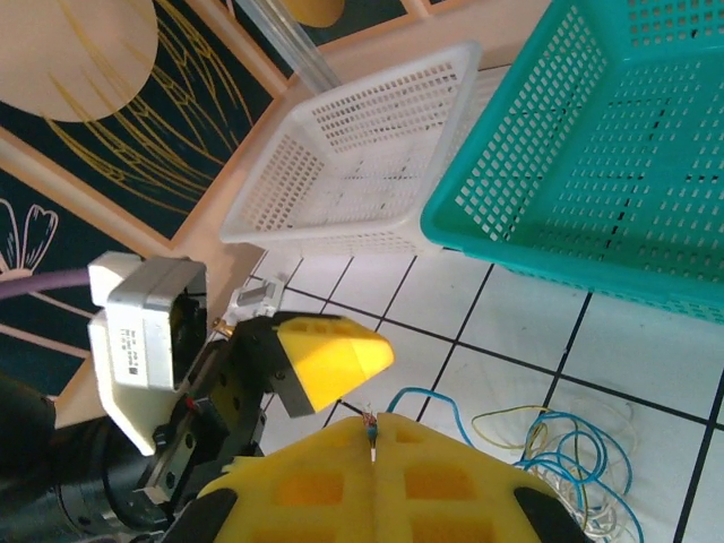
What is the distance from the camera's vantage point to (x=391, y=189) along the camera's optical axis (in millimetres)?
606

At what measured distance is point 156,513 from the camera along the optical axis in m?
0.173

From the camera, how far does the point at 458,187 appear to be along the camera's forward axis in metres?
0.394

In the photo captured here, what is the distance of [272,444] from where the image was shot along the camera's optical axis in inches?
19.58

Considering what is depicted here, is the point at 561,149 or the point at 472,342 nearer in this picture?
the point at 472,342

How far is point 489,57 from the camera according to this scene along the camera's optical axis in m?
0.614

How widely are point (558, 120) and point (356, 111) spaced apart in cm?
29.8

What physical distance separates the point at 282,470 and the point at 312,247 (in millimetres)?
517

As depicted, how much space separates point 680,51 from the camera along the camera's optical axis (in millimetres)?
439

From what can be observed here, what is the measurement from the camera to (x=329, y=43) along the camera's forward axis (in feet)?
2.473

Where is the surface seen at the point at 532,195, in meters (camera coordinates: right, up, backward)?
(0.169, 0.080, -0.442)

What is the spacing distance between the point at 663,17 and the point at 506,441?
43.2cm

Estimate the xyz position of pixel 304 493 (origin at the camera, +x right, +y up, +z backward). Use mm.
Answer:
(-9, -34, -70)

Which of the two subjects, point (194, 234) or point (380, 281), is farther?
point (194, 234)

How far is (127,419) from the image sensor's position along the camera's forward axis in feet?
0.567

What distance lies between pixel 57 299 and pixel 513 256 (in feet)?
2.011

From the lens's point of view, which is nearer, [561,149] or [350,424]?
[350,424]
